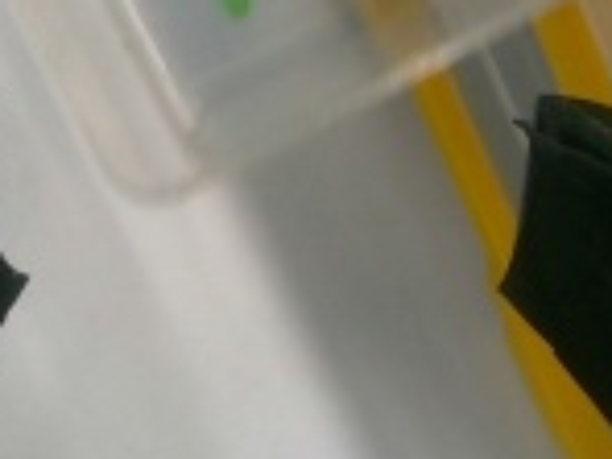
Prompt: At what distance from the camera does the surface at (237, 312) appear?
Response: around 13.1in

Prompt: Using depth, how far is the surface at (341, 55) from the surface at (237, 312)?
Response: around 4.0in

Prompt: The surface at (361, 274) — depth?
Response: around 13.4in

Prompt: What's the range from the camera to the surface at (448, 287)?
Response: around 13.7in

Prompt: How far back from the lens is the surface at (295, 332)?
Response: around 13.3in

